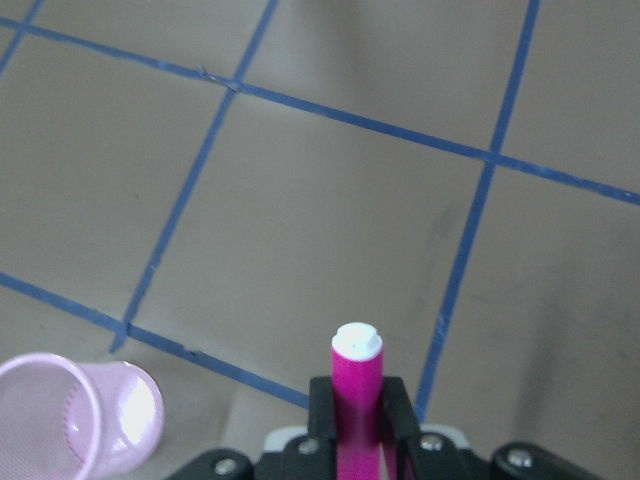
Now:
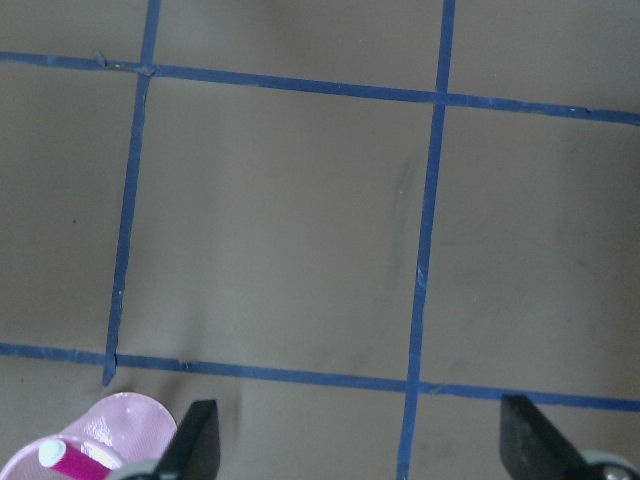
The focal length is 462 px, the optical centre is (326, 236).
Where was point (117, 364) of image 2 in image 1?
[128, 334]
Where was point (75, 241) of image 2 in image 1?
[130, 214]
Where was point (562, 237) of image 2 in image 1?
[600, 319]
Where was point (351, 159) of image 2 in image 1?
[395, 195]
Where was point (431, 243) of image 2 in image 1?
[458, 292]
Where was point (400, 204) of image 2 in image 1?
[434, 247]
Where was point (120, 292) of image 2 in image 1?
[153, 267]
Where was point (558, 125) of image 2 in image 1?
[611, 206]
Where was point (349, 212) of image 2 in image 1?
[382, 244]
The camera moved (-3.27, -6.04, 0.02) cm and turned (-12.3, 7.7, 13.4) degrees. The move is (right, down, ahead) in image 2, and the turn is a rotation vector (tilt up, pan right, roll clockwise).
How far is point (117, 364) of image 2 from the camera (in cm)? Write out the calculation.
Match in image 1: (128, 334)
Lens distortion: small
Corrected for the turn = (128, 334) rotated by (12.3, -7.7, -13.4) degrees = (76, 289)
Parallax in y = 289 − 364 = -75 px
Pixels from centre = 289 − 236 = 53 px
Depth = (focal length × move down − pixels from centre × move ahead) / parallax = (462 × (-6.04) − 53 × 0.02) / (-75) = (-2790.48 − 1.06) / (-75) = -2791.54 / (-75) = 37.2 cm
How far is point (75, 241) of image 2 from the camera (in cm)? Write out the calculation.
Match in image 1: (130, 214)
Lens distortion: small
Corrected for the turn = (130, 214) rotated by (12.3, -7.7, -13.4) degrees = (34, 167)
Parallax in y = 167 − 241 = -74 px
Pixels from centre = 167 − 236 = -69 px
Depth = (focal length × move down − pixels from centre × move ahead) / parallax = (462 × (-6.04) − (-69) × 0.02) / (-74) = (-2790.48 − (-1.38)) / (-74) = -2789.1 / (-74) = 37.7 cm
